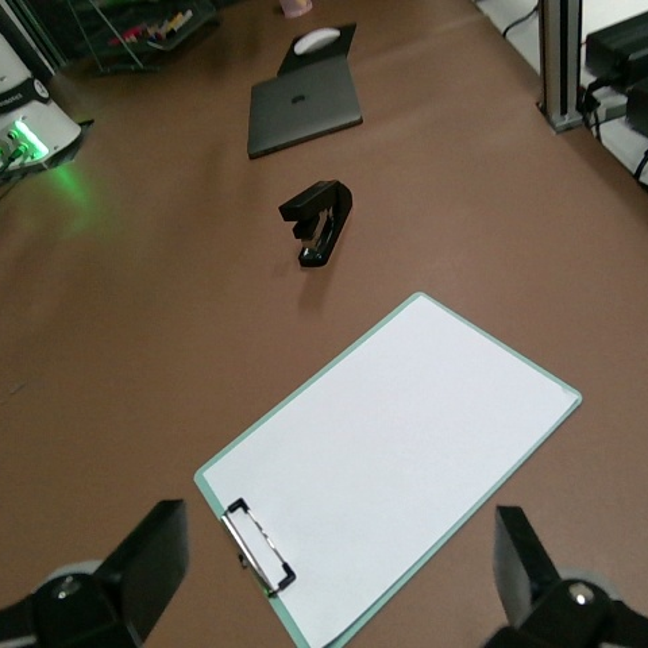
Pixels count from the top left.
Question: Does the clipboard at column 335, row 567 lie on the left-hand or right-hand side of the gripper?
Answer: Left, that's it.

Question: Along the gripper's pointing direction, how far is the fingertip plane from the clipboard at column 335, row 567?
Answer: Something like 23.5 centimeters.

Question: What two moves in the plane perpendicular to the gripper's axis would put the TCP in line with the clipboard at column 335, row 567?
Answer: It's 2.2 centimeters left and 16.1 centimeters down.

